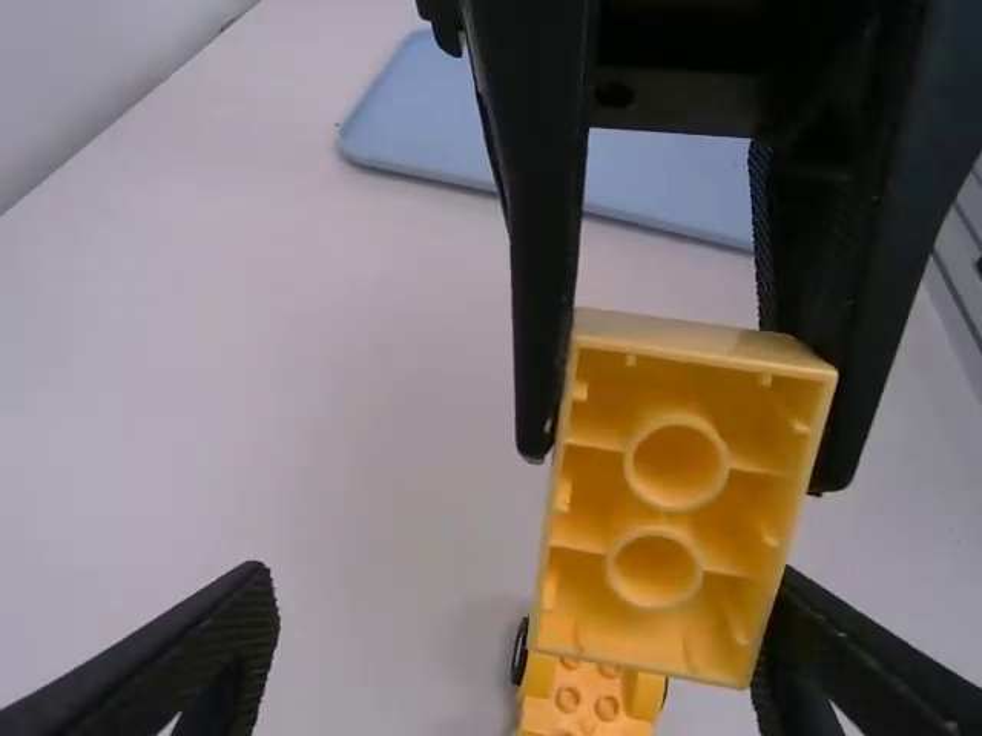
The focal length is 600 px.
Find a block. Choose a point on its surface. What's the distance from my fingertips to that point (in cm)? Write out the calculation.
Where the fingertips would meet: at (507, 591), depth ≈ 9.5 cm
Block: at (691, 428), depth ≈ 7.7 cm
Forward = object depth - fingertip depth = 7.7 - 9.5 = -1.8 cm
Right of the fingertips ≈ 2.4 cm
Down from the fingertips ≈ -2.7 cm
Total distance = √(forward² + right² + down²) = √((-1.8)² + 2.4² + (-2.7)²) = 4.0 cm
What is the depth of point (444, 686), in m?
0.251
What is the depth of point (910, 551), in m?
0.325
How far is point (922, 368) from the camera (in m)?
0.420
